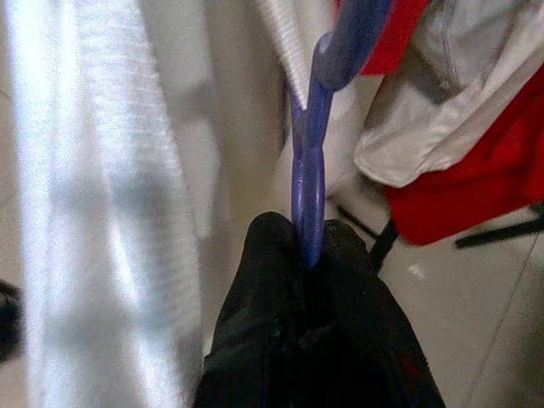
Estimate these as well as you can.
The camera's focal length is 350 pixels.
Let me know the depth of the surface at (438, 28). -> 35.6 cm
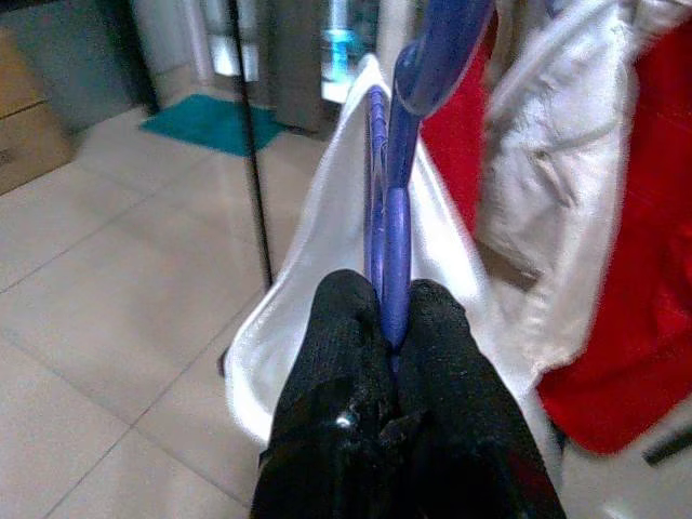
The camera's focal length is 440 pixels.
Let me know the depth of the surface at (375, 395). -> 6.2 cm
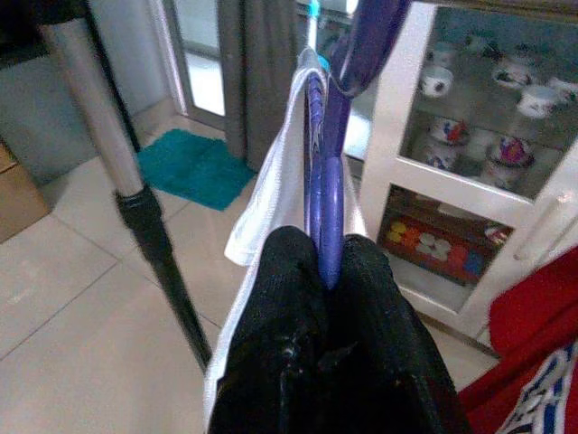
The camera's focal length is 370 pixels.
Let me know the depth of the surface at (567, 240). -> 59.3 cm
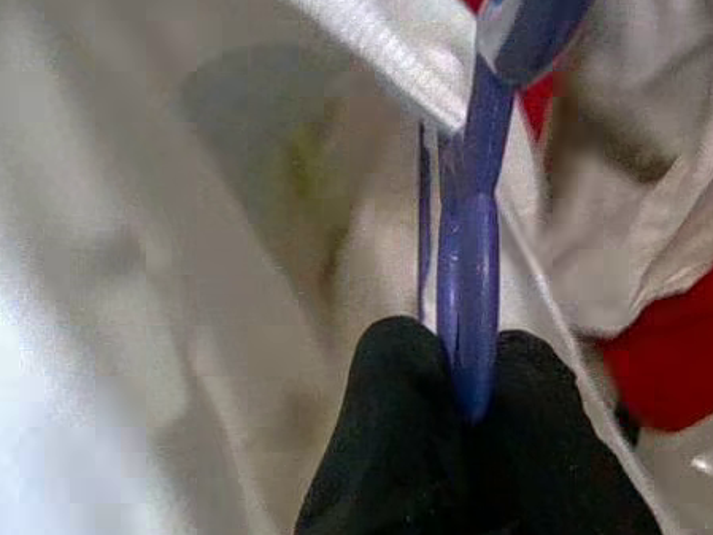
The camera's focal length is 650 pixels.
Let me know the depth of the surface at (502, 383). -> 7.7 cm
